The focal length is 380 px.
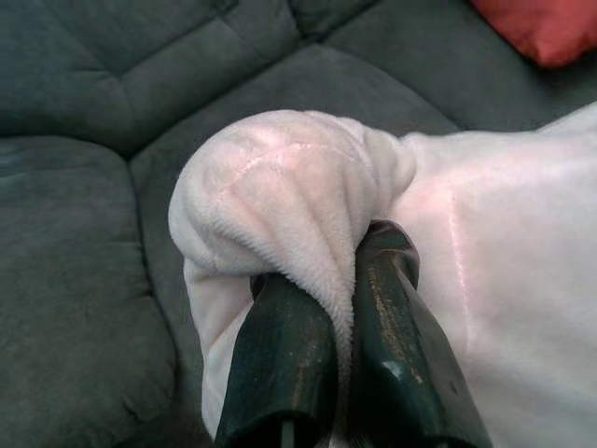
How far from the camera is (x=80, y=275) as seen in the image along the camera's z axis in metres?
0.438

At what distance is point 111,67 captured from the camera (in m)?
0.660

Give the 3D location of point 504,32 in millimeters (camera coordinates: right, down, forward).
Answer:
(299, -276, 553)

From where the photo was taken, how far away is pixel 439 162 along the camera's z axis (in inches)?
4.78

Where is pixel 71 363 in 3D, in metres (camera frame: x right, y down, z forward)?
(-0.220, 0.137, 0.362)

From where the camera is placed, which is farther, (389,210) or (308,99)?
(308,99)

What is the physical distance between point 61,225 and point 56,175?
13.1cm

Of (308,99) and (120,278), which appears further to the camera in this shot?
(308,99)

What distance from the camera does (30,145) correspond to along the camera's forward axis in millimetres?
641

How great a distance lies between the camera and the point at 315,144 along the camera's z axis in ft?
0.245

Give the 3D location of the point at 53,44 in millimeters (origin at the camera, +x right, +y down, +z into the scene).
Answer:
(-405, -289, 620)

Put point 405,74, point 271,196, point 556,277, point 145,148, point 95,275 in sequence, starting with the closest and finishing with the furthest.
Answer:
point 271,196
point 556,277
point 95,275
point 405,74
point 145,148

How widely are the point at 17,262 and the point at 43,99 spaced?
340 mm

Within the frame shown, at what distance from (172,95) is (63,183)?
25.2 cm

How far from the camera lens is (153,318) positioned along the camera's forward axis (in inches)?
17.55

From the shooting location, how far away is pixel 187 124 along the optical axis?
28.14 inches

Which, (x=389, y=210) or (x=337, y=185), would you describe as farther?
(x=389, y=210)

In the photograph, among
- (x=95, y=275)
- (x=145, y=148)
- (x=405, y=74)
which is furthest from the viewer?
(x=145, y=148)

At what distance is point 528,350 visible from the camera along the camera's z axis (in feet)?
0.305

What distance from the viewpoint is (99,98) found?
0.667 metres

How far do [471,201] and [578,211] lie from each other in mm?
26

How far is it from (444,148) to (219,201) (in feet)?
0.287

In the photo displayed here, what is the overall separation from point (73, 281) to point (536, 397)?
46.2 centimetres
